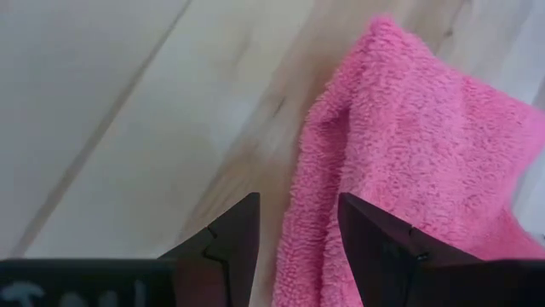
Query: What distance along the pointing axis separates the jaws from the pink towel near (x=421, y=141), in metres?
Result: 0.028
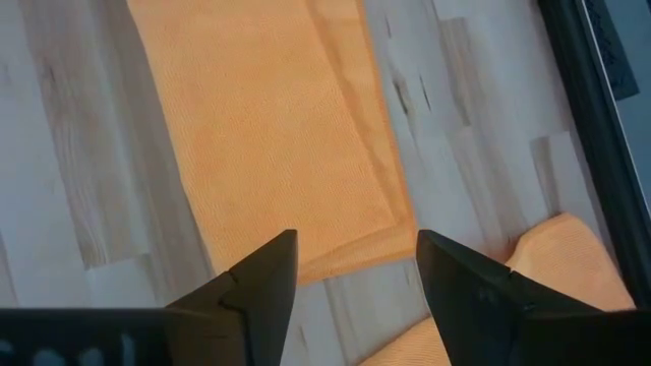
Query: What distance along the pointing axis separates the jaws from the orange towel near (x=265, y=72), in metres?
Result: 0.166
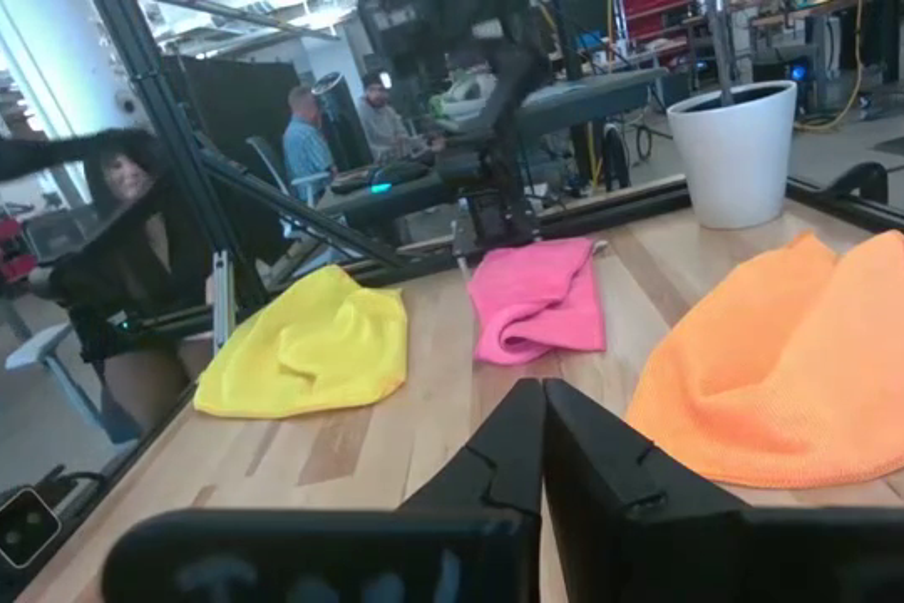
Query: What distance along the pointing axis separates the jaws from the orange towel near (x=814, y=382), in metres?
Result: 0.170
